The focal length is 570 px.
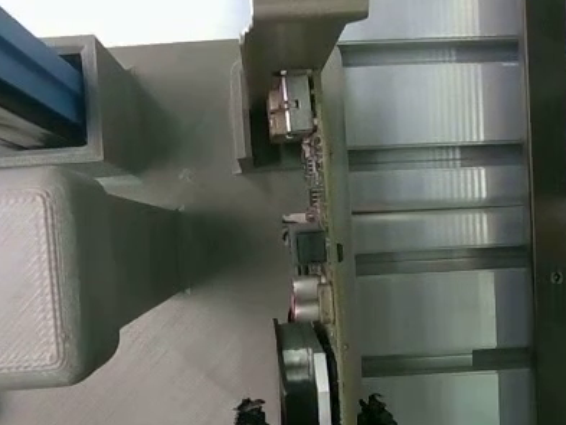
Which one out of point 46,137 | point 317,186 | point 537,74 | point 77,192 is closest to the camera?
point 77,192

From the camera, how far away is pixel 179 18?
218 mm

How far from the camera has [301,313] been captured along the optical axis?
0.470 ft

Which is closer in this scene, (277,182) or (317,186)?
(317,186)

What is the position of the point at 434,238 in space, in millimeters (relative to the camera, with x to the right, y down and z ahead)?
(58, 10, 217)

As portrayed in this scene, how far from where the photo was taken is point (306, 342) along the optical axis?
13.9 cm

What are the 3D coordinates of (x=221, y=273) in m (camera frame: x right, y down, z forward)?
(-0.023, 0.023, 0.210)

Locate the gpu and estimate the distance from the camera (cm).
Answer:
(313, 381), 13.4 cm

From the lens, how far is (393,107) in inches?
8.59

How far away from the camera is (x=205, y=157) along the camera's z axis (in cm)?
21.1

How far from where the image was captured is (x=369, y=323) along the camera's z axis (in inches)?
8.49

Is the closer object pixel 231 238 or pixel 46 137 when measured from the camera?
pixel 46 137

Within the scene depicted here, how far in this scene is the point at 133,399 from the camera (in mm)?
207

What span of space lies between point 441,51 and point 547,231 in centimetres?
7.8

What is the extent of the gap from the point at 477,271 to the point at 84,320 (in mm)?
176

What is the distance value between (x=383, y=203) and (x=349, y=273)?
0.098 ft

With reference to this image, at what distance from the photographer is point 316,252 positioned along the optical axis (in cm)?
13.6

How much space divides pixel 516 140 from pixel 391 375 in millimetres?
102
